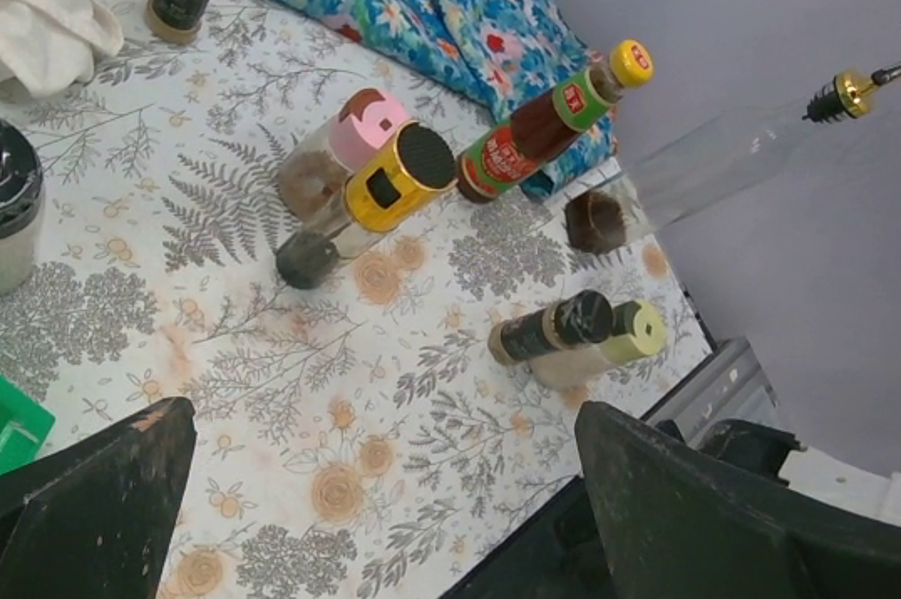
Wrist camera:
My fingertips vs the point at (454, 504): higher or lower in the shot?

higher

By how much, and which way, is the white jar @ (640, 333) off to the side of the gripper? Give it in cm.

right by 19.5 centimetres

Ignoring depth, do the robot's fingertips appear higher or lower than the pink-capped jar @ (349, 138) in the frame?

lower

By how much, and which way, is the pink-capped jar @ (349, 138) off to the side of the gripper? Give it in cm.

left by 2.7 centimetres

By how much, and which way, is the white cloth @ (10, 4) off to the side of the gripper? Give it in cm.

left by 21.9 centimetres

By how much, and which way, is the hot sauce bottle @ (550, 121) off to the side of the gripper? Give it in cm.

right by 12.2 centimetres

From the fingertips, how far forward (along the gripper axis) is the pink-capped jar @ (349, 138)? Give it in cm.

28.6 centimetres

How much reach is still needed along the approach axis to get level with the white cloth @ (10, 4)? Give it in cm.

30.2 centimetres

